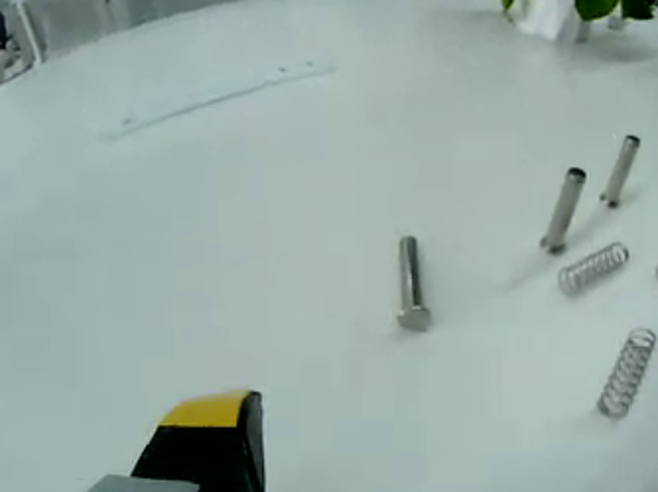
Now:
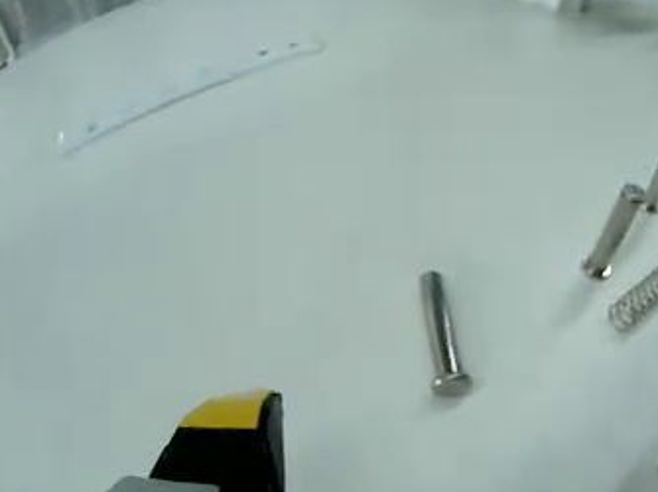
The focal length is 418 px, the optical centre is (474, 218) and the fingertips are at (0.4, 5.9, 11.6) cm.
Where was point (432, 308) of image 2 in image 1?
[408, 263]
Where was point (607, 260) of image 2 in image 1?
[562, 239]
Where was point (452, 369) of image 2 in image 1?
[416, 305]
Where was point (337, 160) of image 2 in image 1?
[342, 158]
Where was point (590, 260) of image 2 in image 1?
[545, 238]
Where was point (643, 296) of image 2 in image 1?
[591, 268]
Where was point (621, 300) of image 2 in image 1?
[570, 269]
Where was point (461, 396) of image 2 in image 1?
[423, 331]
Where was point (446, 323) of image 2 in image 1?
[417, 274]
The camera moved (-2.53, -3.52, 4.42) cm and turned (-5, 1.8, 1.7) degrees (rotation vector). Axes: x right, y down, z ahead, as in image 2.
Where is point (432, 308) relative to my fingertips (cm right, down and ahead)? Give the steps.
In image 1: (408, 263)
Lens distortion: small
With the camera's turn undone = (408, 263) rotated by (5, -1.8, -1.7) degrees = (396, 229)
Parallax in y = 229 − 308 = -79 px
Pixels from centre = 229 − 218 = 11 px
Depth = (focal length × move down − pixels from centre × move ahead) ÷ parallax = (418 × (-3.52) − 11 × 4.42) ÷ (-79) = (-1471.36 − 48.62) ÷ (-79) = -1519.98 ÷ (-79) = 19.2 cm
Right of the camera = (x − centre x) × depth ÷ focal length = (432 − 474) × 19.2 ÷ 418 = -1.9 cm
Down from the camera = (y − centre y) × depth ÷ focal length = (308 − 218) × 19.2 ÷ 418 = 4.1 cm
Offset = (right, down, depth) − fingertips = (-1.9, 4.1, 19.2) − (0.4, 5.9, 11.6) = (-2.3, -1.8, 7.6) cm
Between the fingers? no
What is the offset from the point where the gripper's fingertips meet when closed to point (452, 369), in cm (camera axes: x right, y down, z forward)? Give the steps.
In image 1: (416, 305)
Lens distortion: small
With the camera's turn undone = (416, 305) rotated by (5, -1.8, -1.7) degrees = (406, 270)
Parallax in y = 270 − 369 = -99 px
Pixels from centre = 270 − 218 = 52 px
Depth = (focal length × move down − pixels from centre × move ahead) ÷ parallax = (418 × (-3.52) − 52 × 4.42) ÷ (-99) = (-1471.36 − 229.84) ÷ (-99) = -1701.2 ÷ (-99) = 17.2 cm
Right of the camera ≈ -1.0 cm
Down from the camera ≈ 6.5 cm
Offset = (right, down, depth) − fingertips = (-1.0, 6.5, 17.2) − (0.4, 5.9, 11.6) = (-1.4, 0.6, 5.6) cm
Between the fingers? no
